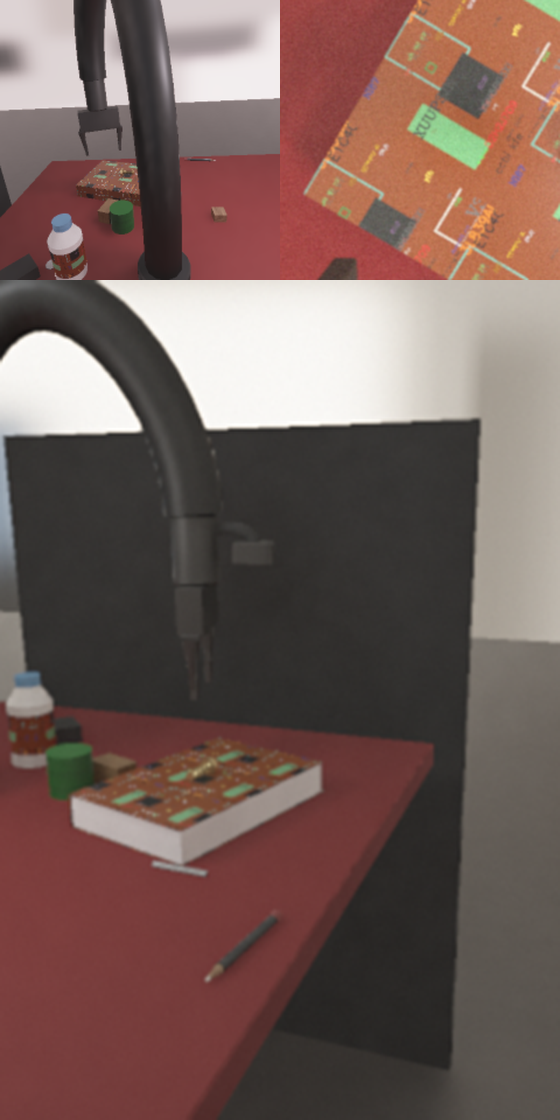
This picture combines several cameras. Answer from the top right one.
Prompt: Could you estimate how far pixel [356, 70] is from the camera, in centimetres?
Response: 25.7 centimetres

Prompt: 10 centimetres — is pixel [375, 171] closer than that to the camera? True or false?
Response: false

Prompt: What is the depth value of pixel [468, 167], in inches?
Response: 8.7 inches

